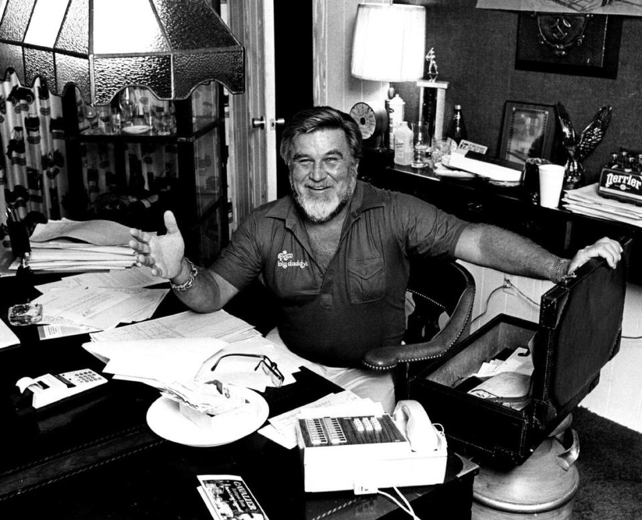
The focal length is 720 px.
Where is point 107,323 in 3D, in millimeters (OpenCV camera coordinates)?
(-617, 183, 2086)

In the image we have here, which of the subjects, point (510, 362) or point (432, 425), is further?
point (510, 362)

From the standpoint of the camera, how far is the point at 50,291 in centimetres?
230

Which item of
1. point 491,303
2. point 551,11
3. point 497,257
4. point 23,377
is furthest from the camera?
point 491,303

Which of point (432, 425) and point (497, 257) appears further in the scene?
point (497, 257)

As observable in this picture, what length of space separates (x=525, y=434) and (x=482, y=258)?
635mm

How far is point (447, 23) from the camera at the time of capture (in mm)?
3295

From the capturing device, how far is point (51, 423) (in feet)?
5.22

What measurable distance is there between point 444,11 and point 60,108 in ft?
6.62

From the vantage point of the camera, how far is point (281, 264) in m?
2.28

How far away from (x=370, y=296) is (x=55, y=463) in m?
1.12

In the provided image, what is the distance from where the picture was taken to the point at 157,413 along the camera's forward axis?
5.23 feet

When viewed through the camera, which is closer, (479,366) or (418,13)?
(479,366)

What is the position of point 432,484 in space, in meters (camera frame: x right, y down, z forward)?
(0.21, 0.43, 1.38)

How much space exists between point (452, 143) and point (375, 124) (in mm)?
402

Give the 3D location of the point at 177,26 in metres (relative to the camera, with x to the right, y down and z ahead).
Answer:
(-0.26, -0.42, 1.30)

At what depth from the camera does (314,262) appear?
7.45 ft

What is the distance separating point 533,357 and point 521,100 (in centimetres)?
165

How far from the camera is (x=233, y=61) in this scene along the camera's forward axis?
141 cm

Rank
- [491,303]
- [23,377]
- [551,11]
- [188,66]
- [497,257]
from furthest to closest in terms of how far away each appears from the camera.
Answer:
[491,303] → [551,11] → [497,257] → [23,377] → [188,66]

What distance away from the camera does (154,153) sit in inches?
137

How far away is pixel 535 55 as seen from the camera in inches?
116

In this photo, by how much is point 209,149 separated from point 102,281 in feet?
4.68
